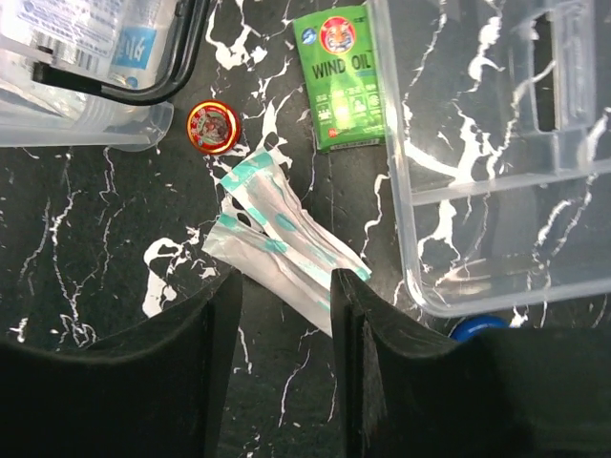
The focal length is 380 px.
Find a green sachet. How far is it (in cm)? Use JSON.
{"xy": [334, 37], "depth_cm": 15.7}
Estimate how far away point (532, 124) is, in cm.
18.1
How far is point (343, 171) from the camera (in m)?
0.190
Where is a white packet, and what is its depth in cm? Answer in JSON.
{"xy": [258, 183], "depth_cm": 18.8}
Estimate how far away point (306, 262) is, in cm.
19.2
